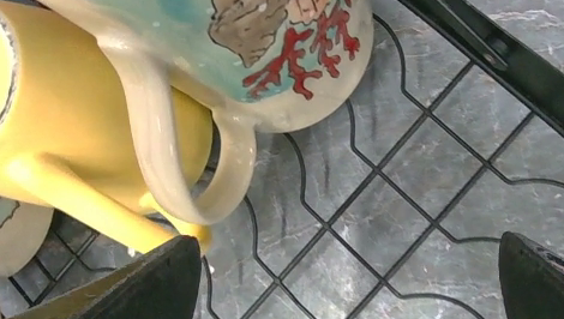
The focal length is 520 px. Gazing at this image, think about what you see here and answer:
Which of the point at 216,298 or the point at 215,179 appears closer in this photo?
the point at 215,179

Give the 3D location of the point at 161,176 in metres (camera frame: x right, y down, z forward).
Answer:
(-0.041, 0.006, 0.188)

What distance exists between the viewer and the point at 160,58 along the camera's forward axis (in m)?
0.163

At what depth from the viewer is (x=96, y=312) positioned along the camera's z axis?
95 mm

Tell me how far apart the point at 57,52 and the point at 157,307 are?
0.106m

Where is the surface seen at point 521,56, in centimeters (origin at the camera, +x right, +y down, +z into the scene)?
(9.0, -3.9, 18.7)

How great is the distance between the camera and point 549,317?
0.103 meters

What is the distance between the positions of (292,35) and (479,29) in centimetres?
7.3

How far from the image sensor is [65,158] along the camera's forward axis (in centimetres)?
19.3

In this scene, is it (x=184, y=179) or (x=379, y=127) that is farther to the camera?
(x=379, y=127)

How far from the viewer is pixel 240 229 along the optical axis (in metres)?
0.267

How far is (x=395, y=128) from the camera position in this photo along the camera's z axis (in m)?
0.260

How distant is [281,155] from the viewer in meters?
0.271

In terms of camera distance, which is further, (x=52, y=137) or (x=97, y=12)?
(x=52, y=137)

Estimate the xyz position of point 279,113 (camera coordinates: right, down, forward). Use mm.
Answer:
(-1, -19, 223)

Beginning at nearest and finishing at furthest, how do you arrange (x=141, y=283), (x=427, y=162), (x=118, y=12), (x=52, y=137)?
1. (x=141, y=283)
2. (x=118, y=12)
3. (x=52, y=137)
4. (x=427, y=162)

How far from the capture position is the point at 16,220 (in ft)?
0.890

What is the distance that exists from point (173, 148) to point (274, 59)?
46mm

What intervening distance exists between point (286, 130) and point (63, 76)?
96 millimetres

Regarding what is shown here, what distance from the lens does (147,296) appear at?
0.376ft

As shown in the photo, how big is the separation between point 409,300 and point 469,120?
3.66 inches

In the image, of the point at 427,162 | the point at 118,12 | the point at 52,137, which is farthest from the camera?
the point at 427,162
